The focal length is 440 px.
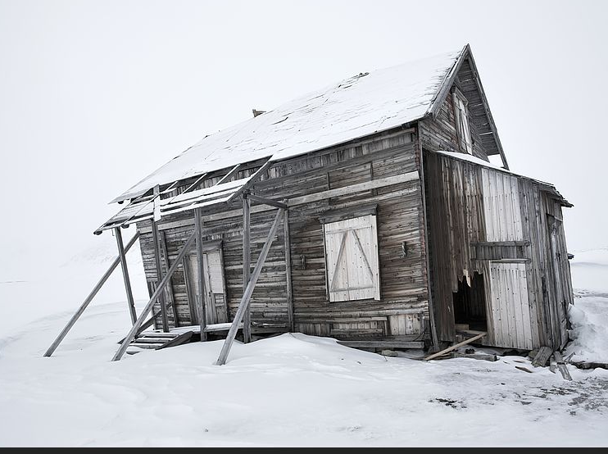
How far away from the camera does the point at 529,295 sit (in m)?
8.69

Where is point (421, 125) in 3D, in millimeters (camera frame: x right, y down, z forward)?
(2635, -2266, 9752)

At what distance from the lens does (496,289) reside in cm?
915

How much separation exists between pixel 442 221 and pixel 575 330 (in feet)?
12.7

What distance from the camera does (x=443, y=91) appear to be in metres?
10.2

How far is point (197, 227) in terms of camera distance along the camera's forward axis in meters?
11.0

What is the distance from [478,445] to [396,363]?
173 inches

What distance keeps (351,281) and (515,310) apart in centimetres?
353

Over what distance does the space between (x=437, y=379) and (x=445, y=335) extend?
8.80 ft

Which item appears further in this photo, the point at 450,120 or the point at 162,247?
the point at 162,247

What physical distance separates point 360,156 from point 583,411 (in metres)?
6.77

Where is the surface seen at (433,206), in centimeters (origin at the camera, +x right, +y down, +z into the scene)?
(295, -46, 992)

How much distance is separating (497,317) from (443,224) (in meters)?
2.28

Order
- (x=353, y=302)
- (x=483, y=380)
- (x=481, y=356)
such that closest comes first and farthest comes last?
(x=483, y=380), (x=481, y=356), (x=353, y=302)

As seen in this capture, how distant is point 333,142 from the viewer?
9.87m

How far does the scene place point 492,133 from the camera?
15.6 meters

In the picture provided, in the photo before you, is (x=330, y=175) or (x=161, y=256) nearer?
(x=330, y=175)

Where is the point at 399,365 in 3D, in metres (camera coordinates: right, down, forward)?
(1.80, 2.62, 8.13)

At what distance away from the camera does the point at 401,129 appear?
9.53 m

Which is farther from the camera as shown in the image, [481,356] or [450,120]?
[450,120]

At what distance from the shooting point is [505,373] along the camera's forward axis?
23.9ft

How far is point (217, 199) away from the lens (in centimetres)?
947
